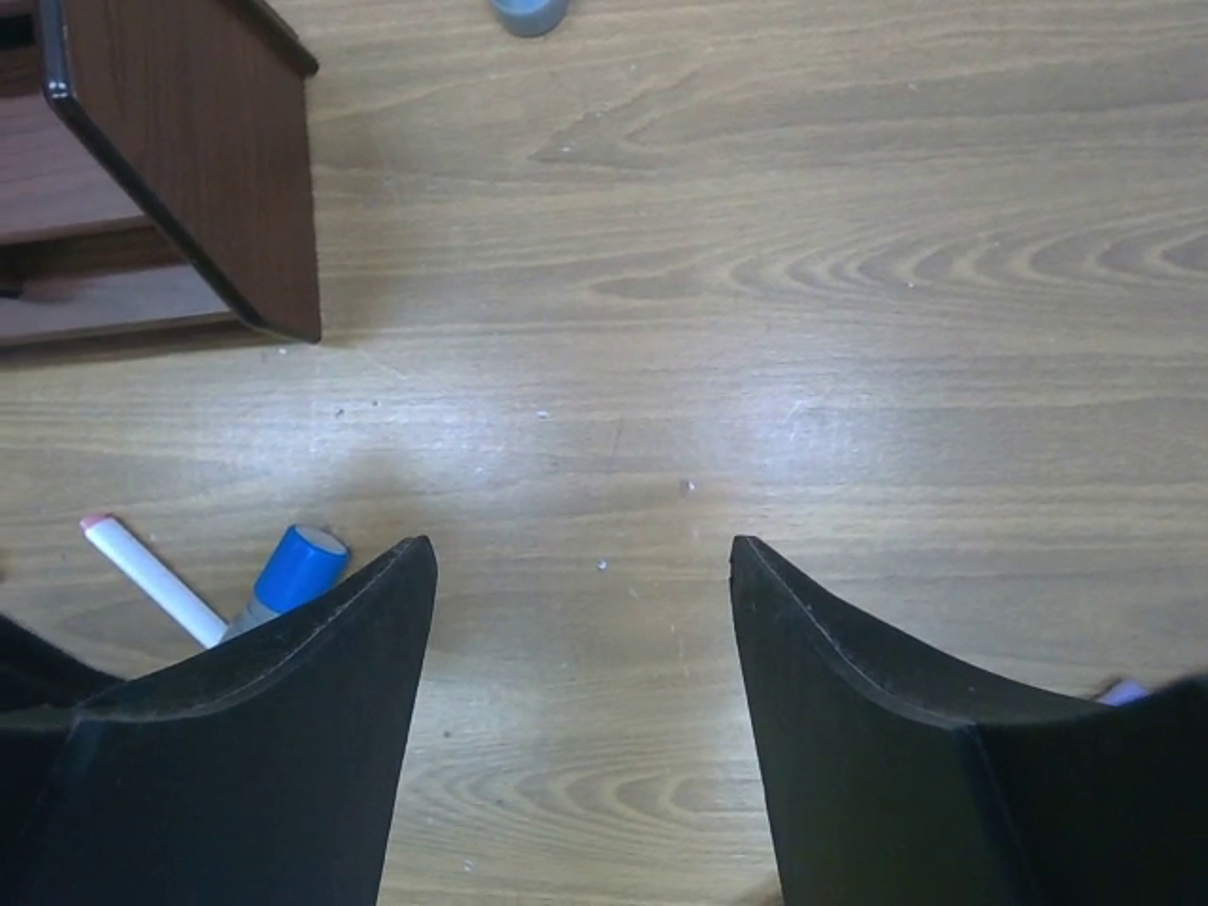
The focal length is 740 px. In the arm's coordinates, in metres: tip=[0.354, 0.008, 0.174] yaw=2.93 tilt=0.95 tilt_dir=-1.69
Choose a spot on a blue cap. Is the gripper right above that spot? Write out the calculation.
Blue cap: at (308, 561)
Spot straight below the gripper: (644, 530)
Gap right in the image ≈ -0.133 m
Gap up in the image ≈ -0.011 m
Image right, in the arm's axes = (cos(yaw), sin(yaw)) = (cos(2.93), sin(2.93)) = (-0.978, 0.210)
Image up, in the arm's axes = (-sin(yaw), cos(yaw)) = (-0.210, -0.978)
Move = gap right × image right + gap up × image up = -0.133 × (-0.978, 0.210) + (-0.011) × (-0.210, -0.978) = (0.132, -0.017) m
Target = tip + move = (0.354, 0.008) + (0.132, -0.017) = (0.486, -0.009) m
Length of the move = √(0.132² + (-0.017)²) = 0.133 m
Lined up (within 0.02 m)? 0.133 ≥ 0.02, so no
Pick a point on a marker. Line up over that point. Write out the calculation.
Marker: at (106, 533)
Spot straight below the gripper: (644, 530)
Gap right in the image ≈ -0.239 m
Gap up in the image ≈ 0.001 m
Image right, in the arm's axes = (cos(yaw), sin(yaw)) = (cos(2.93), sin(2.93)) = (-0.978, 0.210)
Image up, in the arm's axes = (-sin(yaw), cos(yaw)) = (-0.210, -0.978)
Move = gap right × image right + gap up × image up = -0.239 × (-0.978, 0.210) + 0.001 × (-0.210, -0.978) = (0.234, -0.051) m
Target = tip + move = (0.354, 0.008) + (0.234, -0.051) = (0.588, -0.043) m
Length of the move = √(0.234² + (-0.051)²) = 0.239 m
Lined up to begin with (within 0.02 m)? 0.239 ≥ 0.02, so no
